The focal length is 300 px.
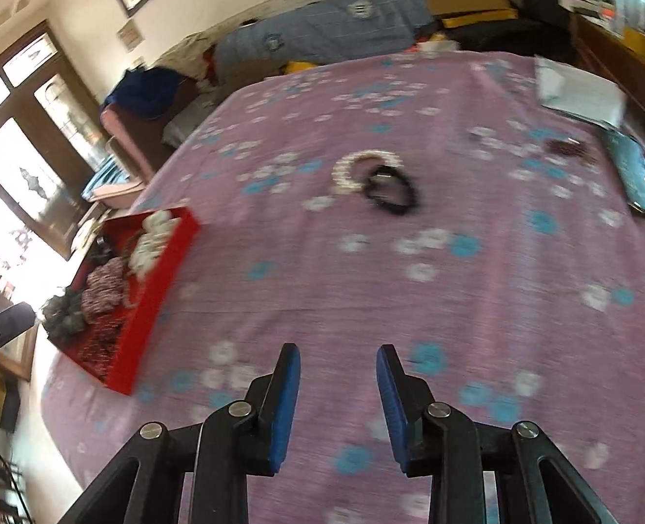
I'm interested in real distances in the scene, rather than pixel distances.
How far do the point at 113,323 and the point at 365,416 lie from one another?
0.926ft

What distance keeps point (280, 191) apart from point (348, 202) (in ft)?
0.31

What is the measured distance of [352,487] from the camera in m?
0.15

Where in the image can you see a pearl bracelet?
[356, 170]

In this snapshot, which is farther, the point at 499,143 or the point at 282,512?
the point at 499,143

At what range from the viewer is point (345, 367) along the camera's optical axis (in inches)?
8.03

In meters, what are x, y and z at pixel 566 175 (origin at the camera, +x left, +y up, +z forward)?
(-0.253, 0.094, 0.228)

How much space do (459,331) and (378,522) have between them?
0.468ft

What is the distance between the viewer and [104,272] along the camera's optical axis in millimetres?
336

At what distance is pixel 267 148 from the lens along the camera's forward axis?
0.43 meters

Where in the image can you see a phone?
(644,182)

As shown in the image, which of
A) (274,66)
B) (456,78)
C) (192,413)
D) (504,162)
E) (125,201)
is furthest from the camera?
(125,201)

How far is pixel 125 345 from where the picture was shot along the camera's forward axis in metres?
0.26

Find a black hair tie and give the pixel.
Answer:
(391, 191)

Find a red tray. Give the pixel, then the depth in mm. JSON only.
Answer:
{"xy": [166, 260], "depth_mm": 314}

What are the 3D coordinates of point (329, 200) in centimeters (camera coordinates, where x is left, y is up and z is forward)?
(-0.7, 6.4, 31.1)

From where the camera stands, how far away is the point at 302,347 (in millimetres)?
224

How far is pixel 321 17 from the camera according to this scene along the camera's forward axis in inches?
47.95

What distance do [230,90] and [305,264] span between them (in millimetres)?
1801

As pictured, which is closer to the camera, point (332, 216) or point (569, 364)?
point (569, 364)

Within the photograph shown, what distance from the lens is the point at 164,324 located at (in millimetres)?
289
